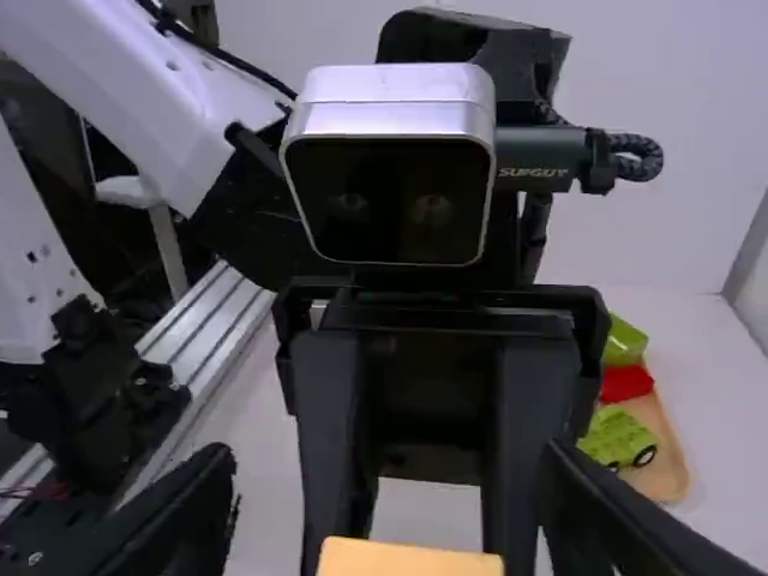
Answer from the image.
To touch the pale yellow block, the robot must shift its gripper 0.3 in left, 0.1 in down and 0.7 in back.
